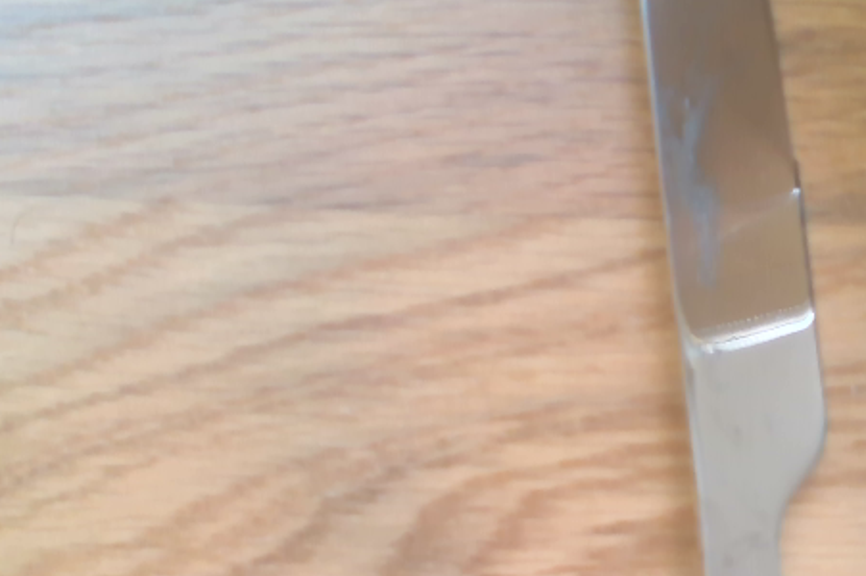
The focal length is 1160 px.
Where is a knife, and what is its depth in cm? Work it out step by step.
Location: (734, 216)
Endpoints: (689, 422), (825, 411)
Size in pixels = √((825 - 689)² + (422 - 411)²) = 136 px
Physical size ≈ 1.8 cm
Distance from the camera = focal length × physical size / size in pixels = 1160 × 1.8 / 136 = 15.4 cm
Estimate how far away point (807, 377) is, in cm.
15.7
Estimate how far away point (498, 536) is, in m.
0.16
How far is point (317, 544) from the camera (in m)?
0.16
